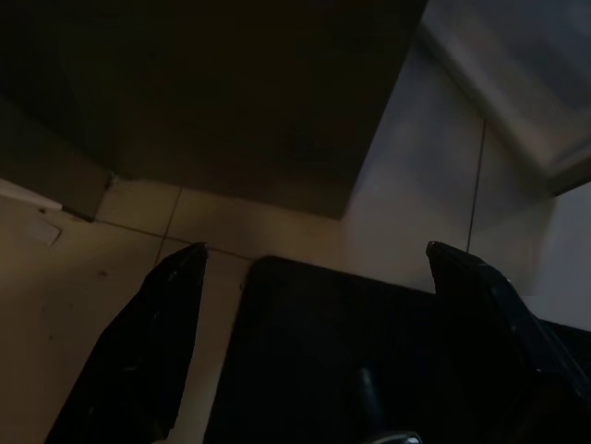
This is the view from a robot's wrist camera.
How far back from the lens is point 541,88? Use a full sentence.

In this image, the depth of point 541,88 is roughly 75.9 centimetres.

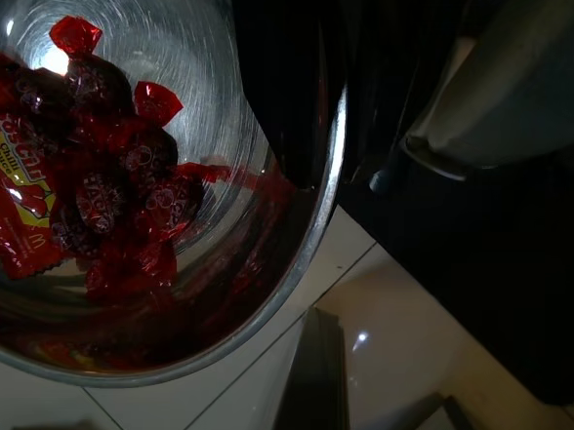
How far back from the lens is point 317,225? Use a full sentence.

In this image, the depth of point 317,225 is roughly 9.2 centimetres.

